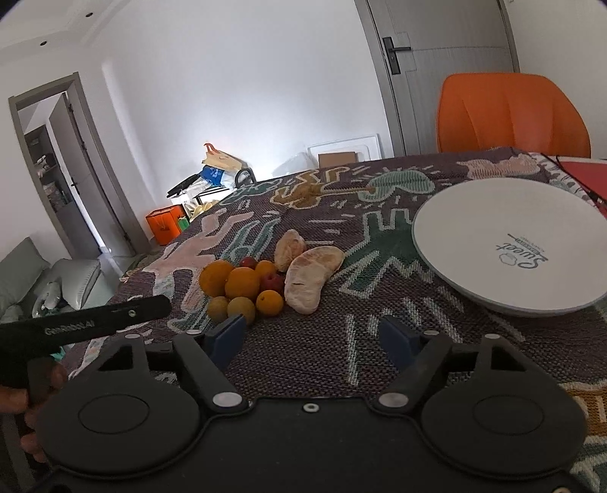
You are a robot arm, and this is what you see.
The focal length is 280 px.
Input: What distance is the peeled pink pomelo segment at 308,272 from the camera at, in centimeters?
Output: 26.7
Input: Judging by the image, how wide do you think the peeled pink pomelo segment at 308,272 is, in centimeters?
Output: 3.9
Input: Please tell me the depth of the white plate at 523,247 as seen from the camera. Use centimeters.
Output: 21.4
